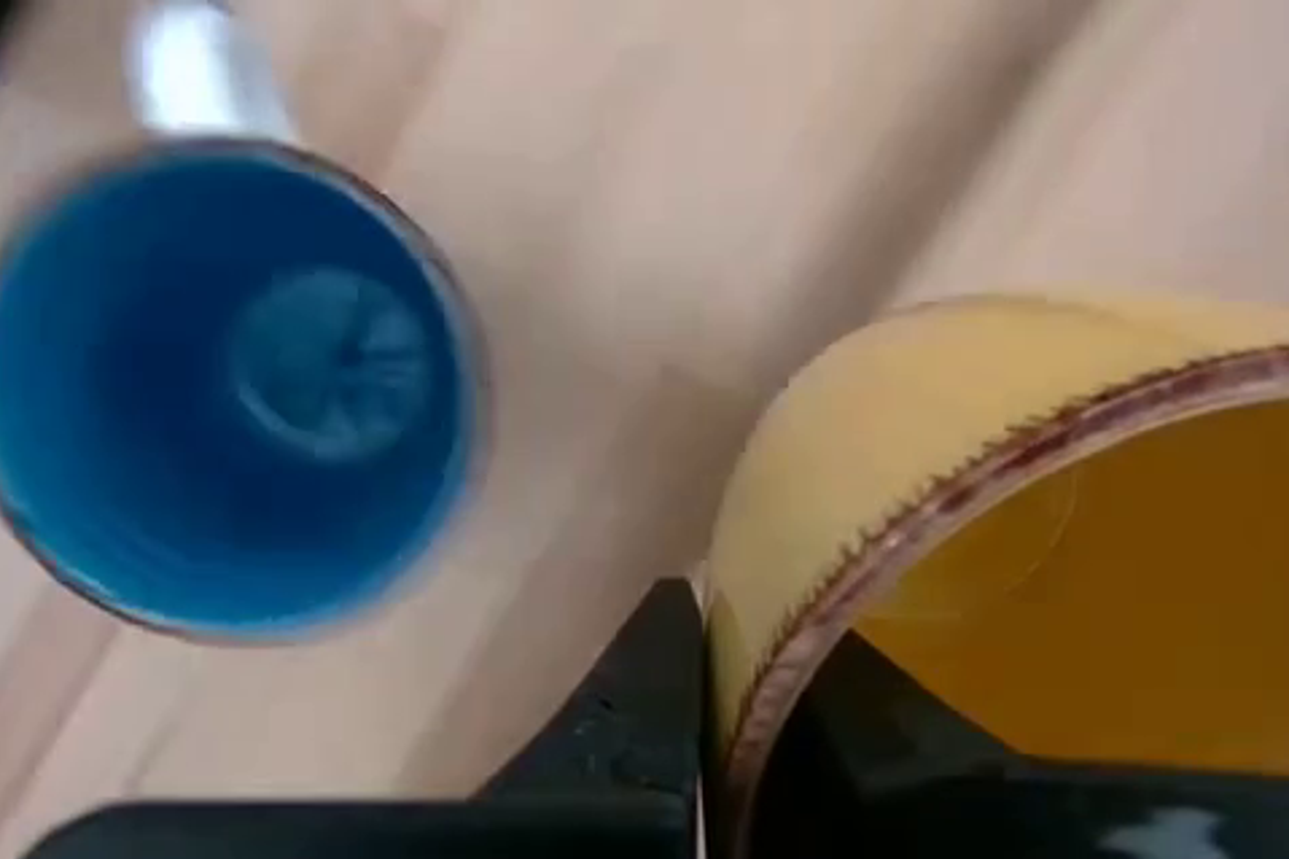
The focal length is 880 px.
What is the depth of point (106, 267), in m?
0.157
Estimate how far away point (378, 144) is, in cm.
23.5
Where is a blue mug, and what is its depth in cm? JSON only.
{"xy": [224, 364], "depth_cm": 22.7}
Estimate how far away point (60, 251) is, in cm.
14.0
